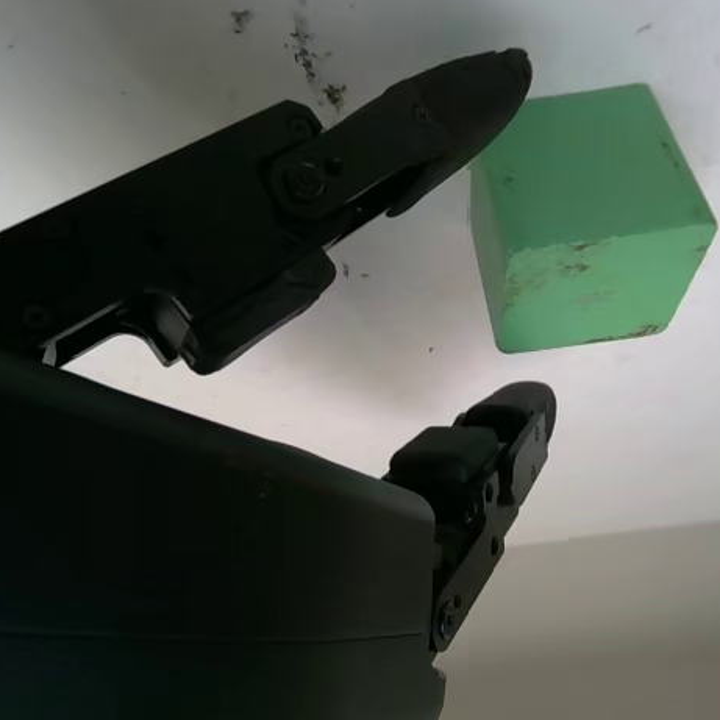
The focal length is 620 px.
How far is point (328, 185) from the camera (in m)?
0.091
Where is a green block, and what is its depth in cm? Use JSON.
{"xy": [588, 211], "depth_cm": 14.1}
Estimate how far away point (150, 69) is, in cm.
14.5
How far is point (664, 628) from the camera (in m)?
0.640
